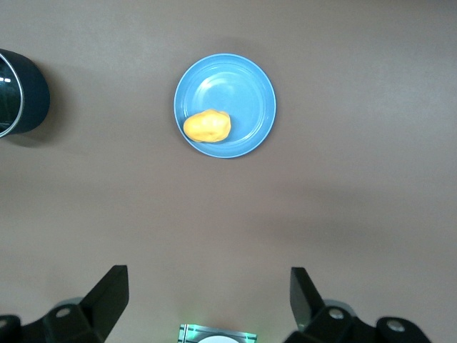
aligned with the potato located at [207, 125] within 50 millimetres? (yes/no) No.
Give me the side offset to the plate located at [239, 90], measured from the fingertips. Right 34 millimetres.
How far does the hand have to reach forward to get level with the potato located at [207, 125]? 365 millimetres.
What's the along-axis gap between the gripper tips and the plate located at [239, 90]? 409 millimetres.
